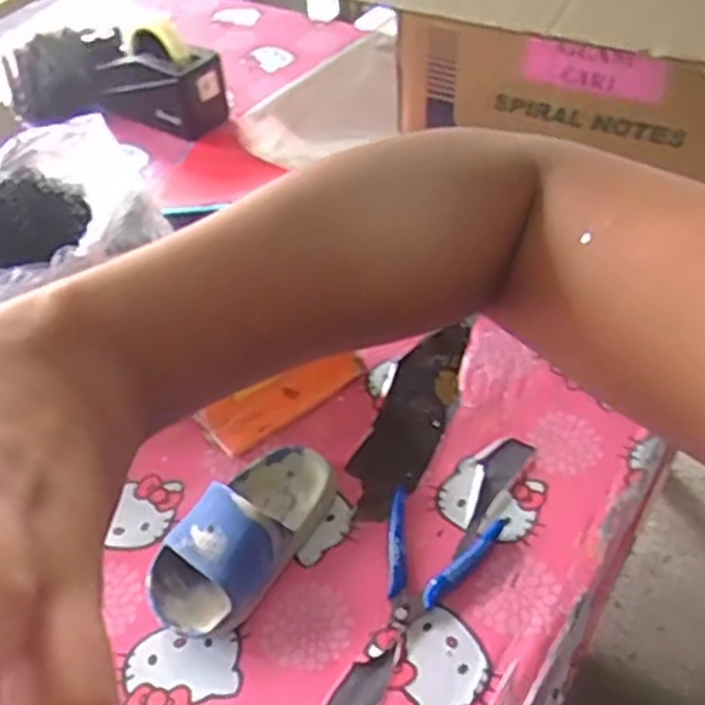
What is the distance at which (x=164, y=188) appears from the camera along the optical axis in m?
1.024

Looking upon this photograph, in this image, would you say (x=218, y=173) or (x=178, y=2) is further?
(x=178, y=2)

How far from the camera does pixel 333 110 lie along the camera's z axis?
1.095m

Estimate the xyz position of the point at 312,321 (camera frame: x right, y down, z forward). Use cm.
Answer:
(-1.4, -1.1, 28.5)

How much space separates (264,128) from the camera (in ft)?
3.348

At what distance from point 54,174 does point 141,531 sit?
451mm

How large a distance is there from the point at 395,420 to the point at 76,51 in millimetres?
735

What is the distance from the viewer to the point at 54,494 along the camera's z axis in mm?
171

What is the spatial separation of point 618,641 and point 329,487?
1.022 meters

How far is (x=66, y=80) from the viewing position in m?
1.116

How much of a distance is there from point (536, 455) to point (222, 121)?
663mm

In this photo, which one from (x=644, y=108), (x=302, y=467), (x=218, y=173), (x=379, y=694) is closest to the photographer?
(x=379, y=694)

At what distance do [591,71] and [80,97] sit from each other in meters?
0.692

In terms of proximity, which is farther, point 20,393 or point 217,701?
point 217,701

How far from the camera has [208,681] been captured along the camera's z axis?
1.809ft

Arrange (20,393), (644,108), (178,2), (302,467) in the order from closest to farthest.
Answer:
1. (20,393)
2. (302,467)
3. (644,108)
4. (178,2)

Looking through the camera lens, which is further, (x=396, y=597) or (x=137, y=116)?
(x=137, y=116)

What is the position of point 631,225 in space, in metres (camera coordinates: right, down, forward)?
(0.091, -0.041, 0.267)

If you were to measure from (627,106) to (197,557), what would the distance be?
1.906 feet

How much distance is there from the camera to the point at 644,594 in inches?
57.44

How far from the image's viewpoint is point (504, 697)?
0.534m

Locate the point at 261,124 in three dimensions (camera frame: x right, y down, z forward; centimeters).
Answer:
(-11.4, -28.5, 102.1)

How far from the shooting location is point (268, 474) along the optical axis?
65.7 cm
